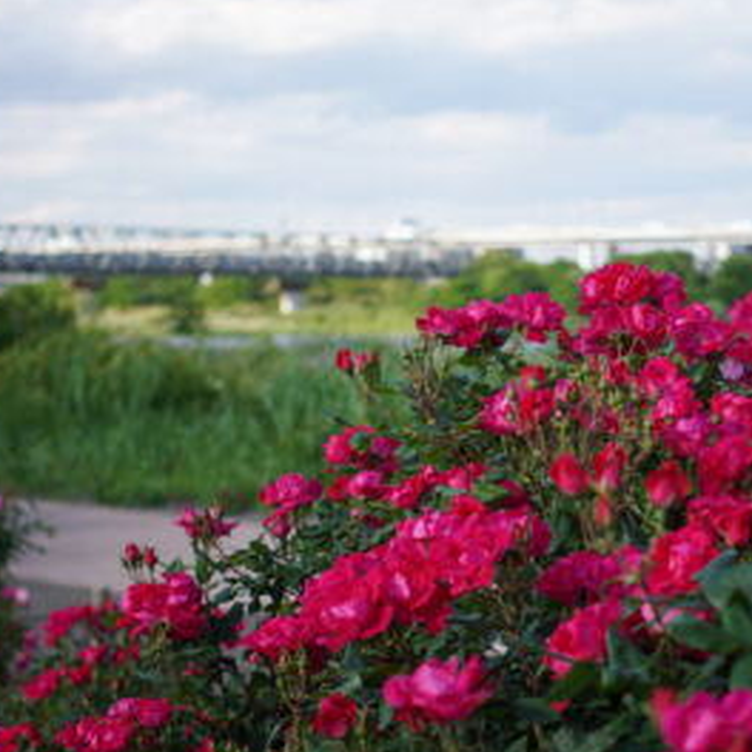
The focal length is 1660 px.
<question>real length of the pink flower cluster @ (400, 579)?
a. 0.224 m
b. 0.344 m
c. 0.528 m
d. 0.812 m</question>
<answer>a. 0.224 m</answer>
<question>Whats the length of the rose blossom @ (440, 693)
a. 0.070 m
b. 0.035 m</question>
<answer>a. 0.070 m</answer>
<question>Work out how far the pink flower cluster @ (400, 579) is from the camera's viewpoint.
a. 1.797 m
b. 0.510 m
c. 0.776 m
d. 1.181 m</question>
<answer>d. 1.181 m</answer>
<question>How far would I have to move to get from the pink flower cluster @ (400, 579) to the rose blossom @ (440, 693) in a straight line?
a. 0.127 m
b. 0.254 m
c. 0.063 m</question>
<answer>a. 0.127 m</answer>
